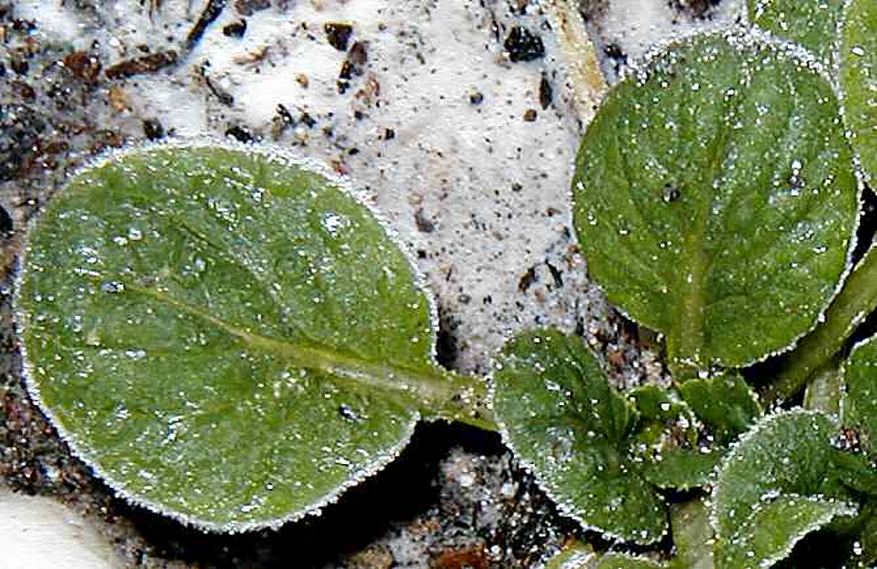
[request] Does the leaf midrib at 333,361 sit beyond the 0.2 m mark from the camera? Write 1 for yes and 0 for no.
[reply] 0
